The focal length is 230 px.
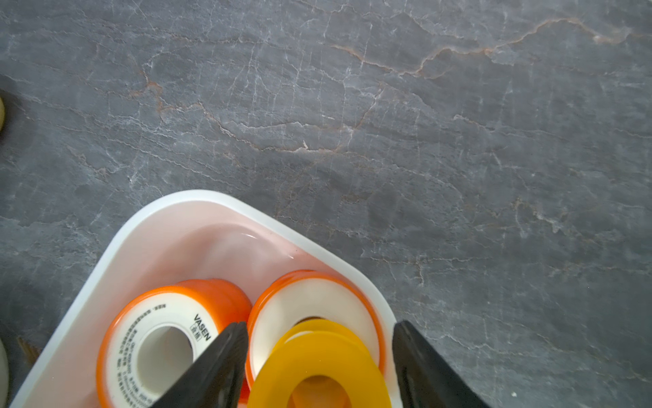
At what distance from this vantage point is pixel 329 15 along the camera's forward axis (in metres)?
0.213

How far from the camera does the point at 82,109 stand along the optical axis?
0.206 meters

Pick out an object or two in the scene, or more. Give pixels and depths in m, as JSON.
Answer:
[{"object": "yellow roll", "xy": [318, 367], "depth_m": 0.093}, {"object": "orange roll", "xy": [310, 293], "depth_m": 0.123}]

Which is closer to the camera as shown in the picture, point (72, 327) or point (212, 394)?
point (212, 394)

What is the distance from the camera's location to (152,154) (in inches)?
7.76

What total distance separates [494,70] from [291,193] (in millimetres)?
203

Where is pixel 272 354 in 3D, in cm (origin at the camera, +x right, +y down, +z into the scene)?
(-1.9, 5.7, 9.2)

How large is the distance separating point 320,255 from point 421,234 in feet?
0.334

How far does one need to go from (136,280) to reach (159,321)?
31mm

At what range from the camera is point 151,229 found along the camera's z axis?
5.12 inches

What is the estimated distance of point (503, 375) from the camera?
6.37 inches

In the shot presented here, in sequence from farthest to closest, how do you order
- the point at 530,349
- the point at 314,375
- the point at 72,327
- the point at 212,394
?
the point at 530,349 → the point at 72,327 → the point at 314,375 → the point at 212,394

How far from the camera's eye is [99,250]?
0.186 meters

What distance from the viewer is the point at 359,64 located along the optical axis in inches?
8.03

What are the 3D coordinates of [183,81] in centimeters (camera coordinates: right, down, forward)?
(-12.3, -10.3, 20.7)

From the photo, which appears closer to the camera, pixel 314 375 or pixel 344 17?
pixel 314 375

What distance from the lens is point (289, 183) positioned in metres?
0.188

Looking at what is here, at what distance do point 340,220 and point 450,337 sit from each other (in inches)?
4.44
